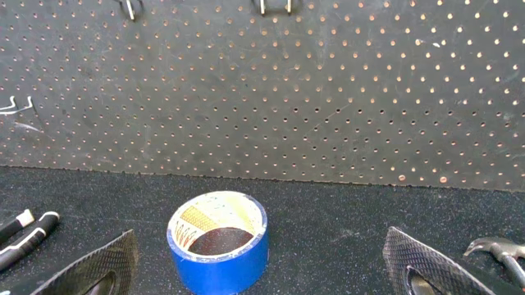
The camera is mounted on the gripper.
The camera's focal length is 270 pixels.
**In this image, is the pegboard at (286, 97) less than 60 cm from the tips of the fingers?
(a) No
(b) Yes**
b

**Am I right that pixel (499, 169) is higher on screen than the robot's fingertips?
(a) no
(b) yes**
b

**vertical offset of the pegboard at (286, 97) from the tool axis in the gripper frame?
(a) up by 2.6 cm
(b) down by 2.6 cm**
b

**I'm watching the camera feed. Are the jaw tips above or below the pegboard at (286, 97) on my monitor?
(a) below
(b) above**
a

